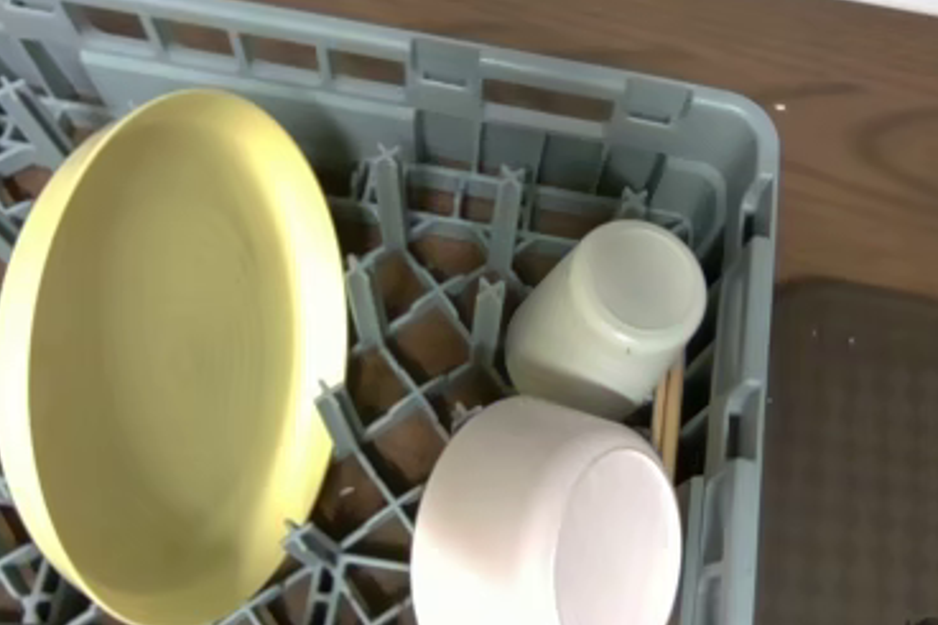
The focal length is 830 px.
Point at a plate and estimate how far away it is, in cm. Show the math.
Position in the image: (164, 353)
Edges: (119, 617), (217, 91)
Apparent span = √((217 − 119)² + (617 − 91)²) = 535 px
True span ≈ 17.3 cm
Depth = focal length × true span / apparent span = 830 × 17.3 / 535 = 26.8 cm
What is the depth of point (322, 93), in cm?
39.4
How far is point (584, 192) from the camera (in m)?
0.44
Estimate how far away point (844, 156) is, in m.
0.48
